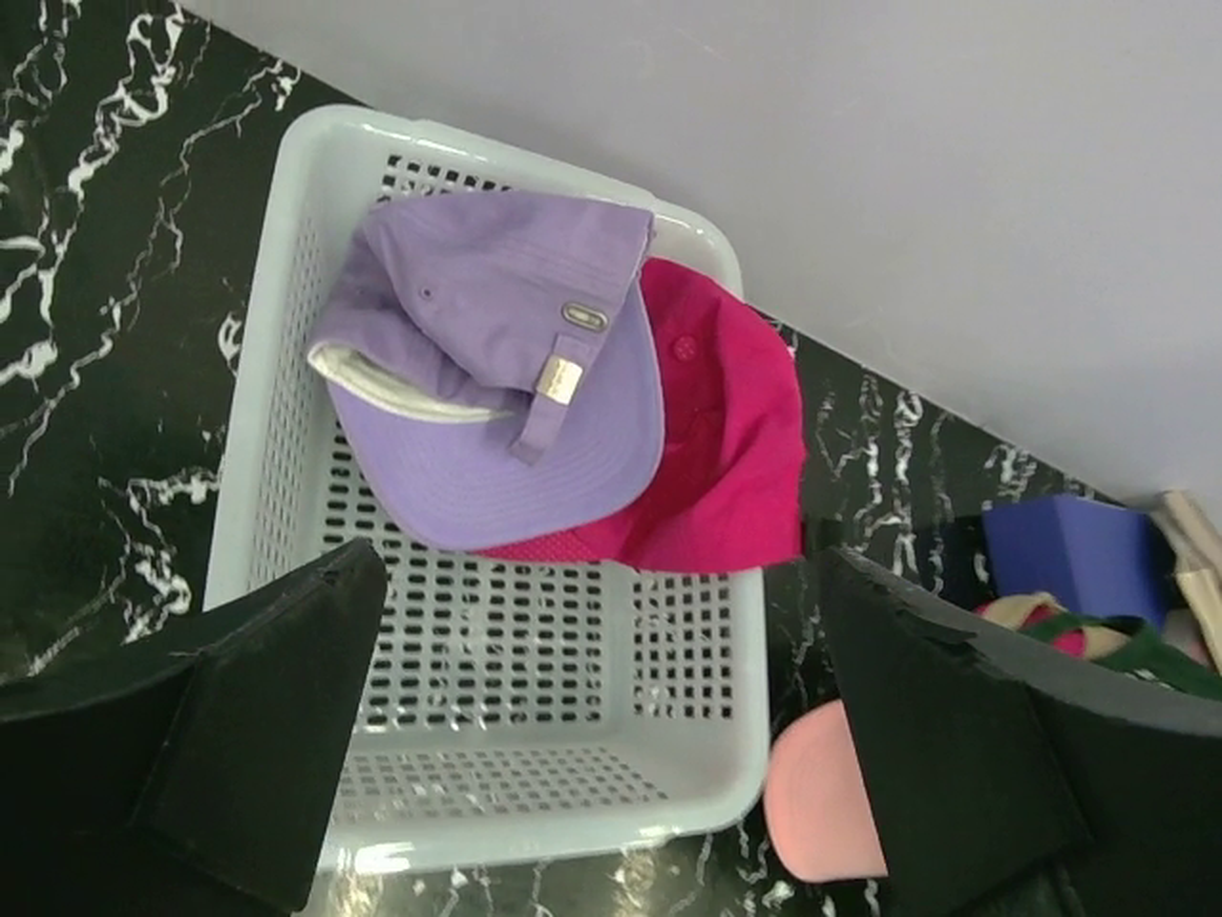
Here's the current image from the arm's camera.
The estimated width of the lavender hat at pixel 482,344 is 17cm.
